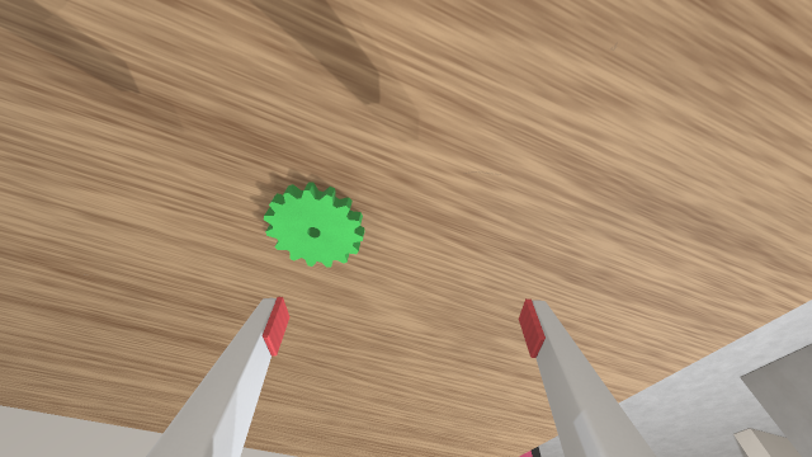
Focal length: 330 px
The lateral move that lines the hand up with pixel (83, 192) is 163 millimetres left.
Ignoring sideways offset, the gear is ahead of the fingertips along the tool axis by 56 millimetres.
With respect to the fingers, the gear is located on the left.
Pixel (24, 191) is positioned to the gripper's left.
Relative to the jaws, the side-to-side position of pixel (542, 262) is 77 millimetres right.
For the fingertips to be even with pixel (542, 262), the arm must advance 60 millimetres.
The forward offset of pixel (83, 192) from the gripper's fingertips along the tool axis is 67 millimetres.
